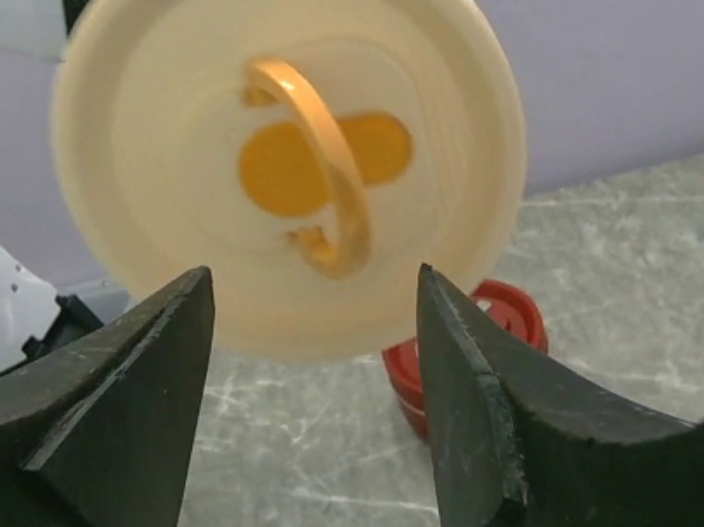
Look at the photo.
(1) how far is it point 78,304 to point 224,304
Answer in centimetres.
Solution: 37.1 centimetres
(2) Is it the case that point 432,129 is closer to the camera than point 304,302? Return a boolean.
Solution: true
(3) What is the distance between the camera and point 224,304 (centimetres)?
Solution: 18.5 centimetres
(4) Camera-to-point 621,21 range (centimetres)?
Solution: 65.2 centimetres
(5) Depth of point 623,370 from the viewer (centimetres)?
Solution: 51.0 centimetres
